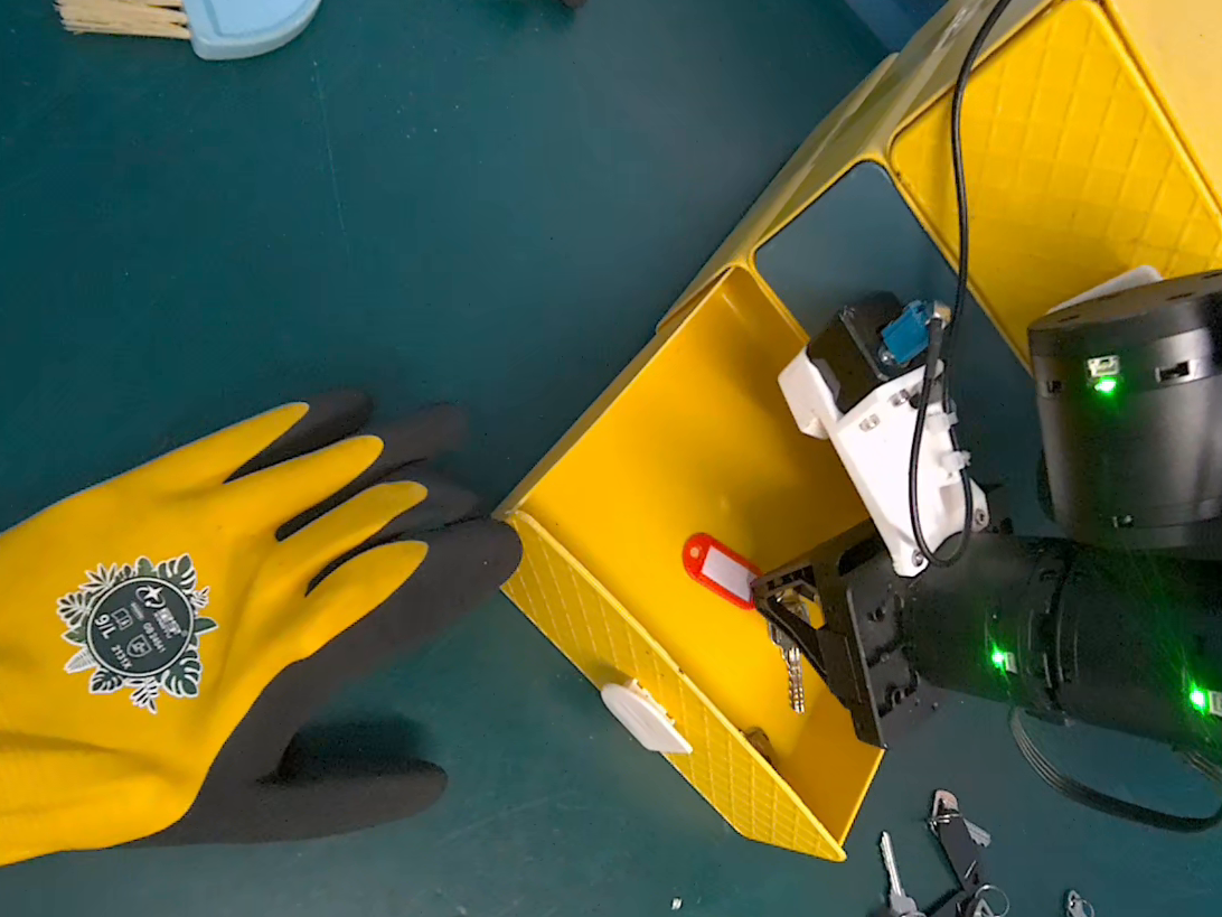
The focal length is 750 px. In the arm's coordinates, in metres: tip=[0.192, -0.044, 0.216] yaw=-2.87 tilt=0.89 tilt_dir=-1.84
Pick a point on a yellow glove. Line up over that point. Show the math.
Yellow glove: pixel (77, 691)
Going straight down, the gripper lands at: (369, 782)
Offset right in the image ≈ -0.080 m
Offset up in the image ≈ 0.027 m
Image right, in the arm's axes = (cos(yaw), sin(yaw)) = (cos(-2.87), sin(-2.87)) = (-0.963, -0.268)
Image up, in the arm's axes = (-sin(yaw), cos(yaw)) = (0.268, -0.963)
Move = offset right × image right + offset up × image up = -0.080 × (-0.963, -0.268) + 0.027 × (0.268, -0.963) = (0.084, -0.005) m
New position = tip + move = (0.192, -0.044) + (0.084, -0.005) = (0.276, -0.049) m
Distance to move = √(0.084² + (-0.005)²) = 0.084 m
Already lined up (within 0.02 m)? 0.084 ≥ 0.02, so no
